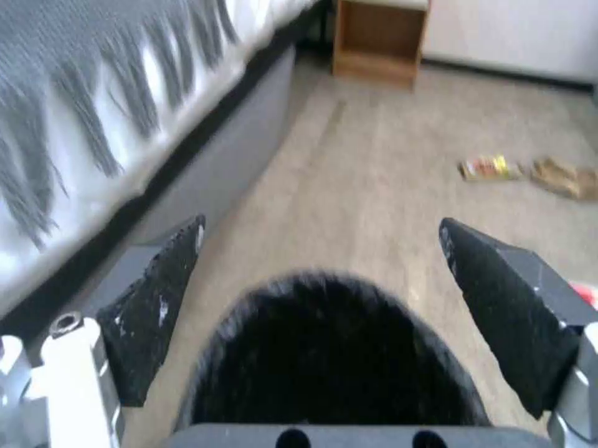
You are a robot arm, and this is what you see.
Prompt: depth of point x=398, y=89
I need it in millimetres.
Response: 1419mm.

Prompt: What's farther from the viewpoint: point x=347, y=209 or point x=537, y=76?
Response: My answer is point x=537, y=76.

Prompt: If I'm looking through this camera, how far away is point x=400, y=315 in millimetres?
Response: 312mm.

